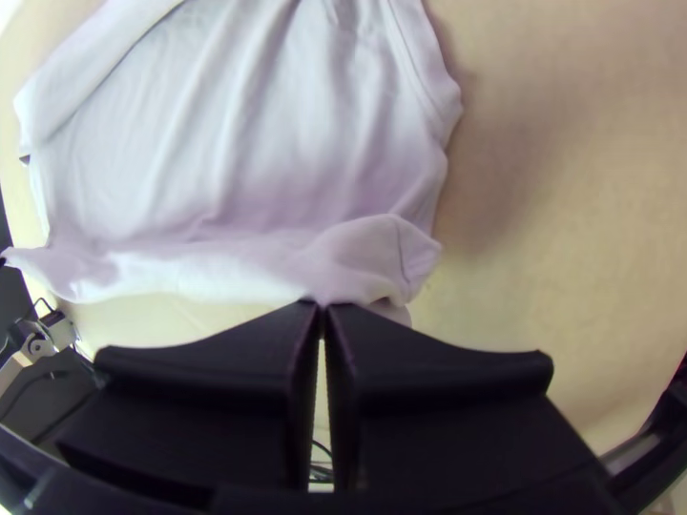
the spot at (112, 78) distance from viewpoint - 230 mm.
the spot at (166, 298) or the spot at (481, 212) in front - The spot at (481, 212).
camera-to-spot at (206, 243) distance - 244 mm.
depth of the spot at (107, 115) - 245 mm.
estimated depth of the spot at (472, 243) - 205 mm.
the spot at (420, 14) z-depth - 152 mm.
